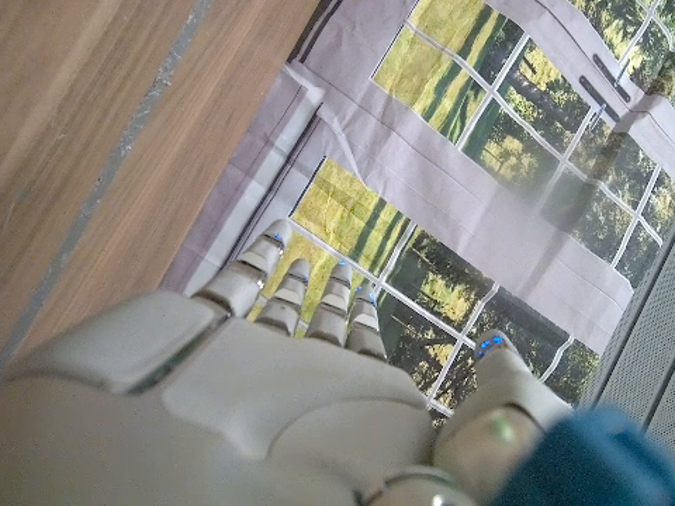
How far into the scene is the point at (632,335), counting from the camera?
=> Roughly 123.0 cm.
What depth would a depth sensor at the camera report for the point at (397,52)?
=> The depth is 56.1 cm.
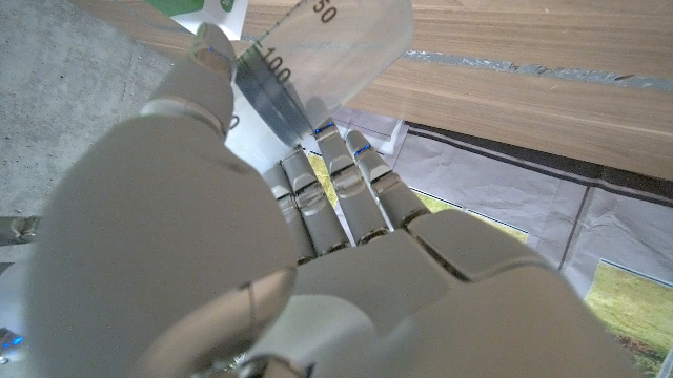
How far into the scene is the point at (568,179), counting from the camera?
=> Roughly 43.2 cm.
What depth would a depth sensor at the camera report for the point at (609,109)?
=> The depth is 26.1 cm.
